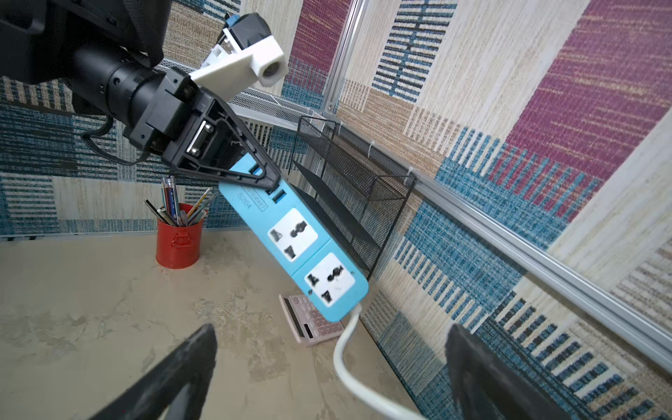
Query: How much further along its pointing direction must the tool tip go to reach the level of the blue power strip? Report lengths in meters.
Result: roughly 0.109 m
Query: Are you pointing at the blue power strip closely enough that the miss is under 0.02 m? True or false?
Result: false
